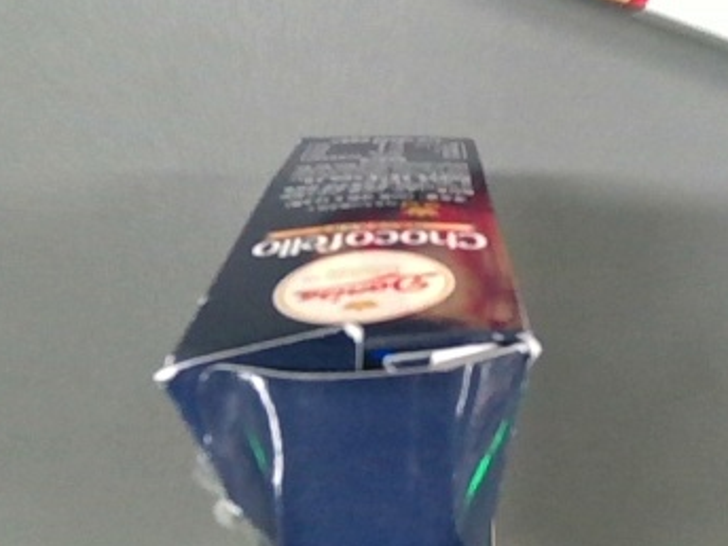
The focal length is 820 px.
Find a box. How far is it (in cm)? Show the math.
Pixel: (346, 373)
Endpoints: (170, 359), (505, 451)
Span in pixels = sqrt((505 - 170)^2 + (451 - 359)^2) = 347 px
Actual span ≈ 3.9 cm
Depth = focal length * actual span / span in pixels = 820 * 3.9 / 347 = 9.2 cm
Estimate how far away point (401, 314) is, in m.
0.096
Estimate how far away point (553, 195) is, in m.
0.269
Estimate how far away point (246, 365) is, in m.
0.086
